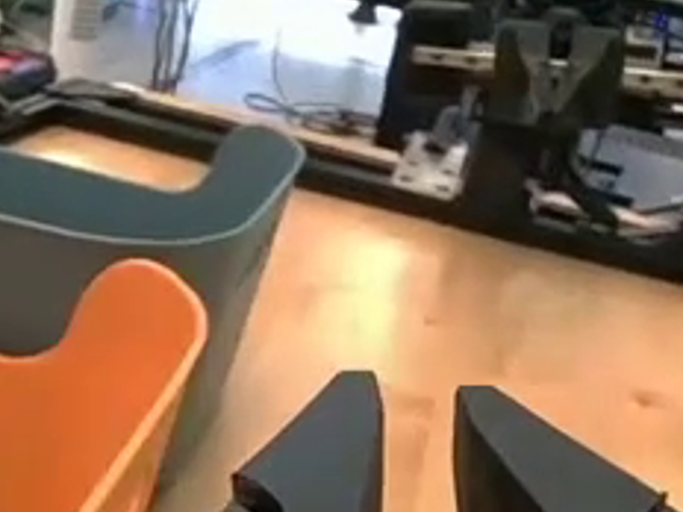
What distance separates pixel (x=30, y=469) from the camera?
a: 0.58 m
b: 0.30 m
b
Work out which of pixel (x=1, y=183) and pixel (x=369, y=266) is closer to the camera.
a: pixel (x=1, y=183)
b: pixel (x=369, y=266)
a
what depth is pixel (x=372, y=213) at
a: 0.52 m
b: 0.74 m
b
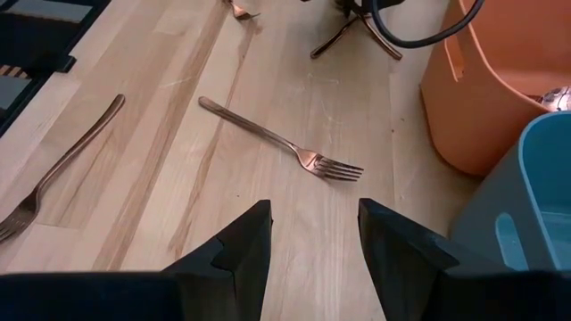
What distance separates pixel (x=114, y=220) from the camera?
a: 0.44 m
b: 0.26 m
b
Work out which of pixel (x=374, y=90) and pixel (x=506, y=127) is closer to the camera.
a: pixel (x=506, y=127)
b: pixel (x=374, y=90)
a
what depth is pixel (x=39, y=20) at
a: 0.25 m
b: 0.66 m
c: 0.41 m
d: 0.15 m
c
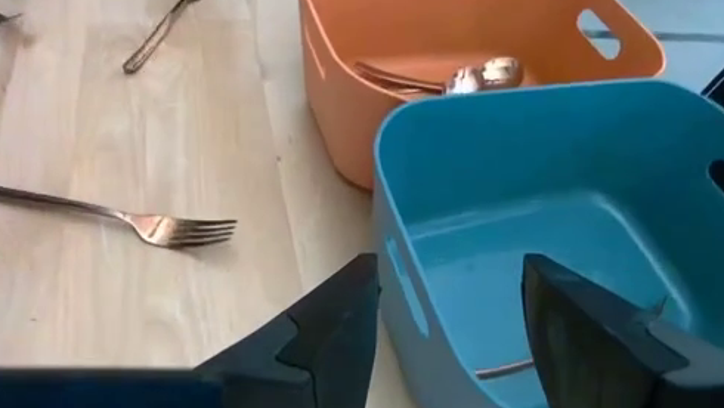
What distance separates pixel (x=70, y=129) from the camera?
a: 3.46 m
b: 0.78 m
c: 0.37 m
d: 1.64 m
c
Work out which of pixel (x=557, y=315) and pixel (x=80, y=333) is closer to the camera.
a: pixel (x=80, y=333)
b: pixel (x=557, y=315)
b
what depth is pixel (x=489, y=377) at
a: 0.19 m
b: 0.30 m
b
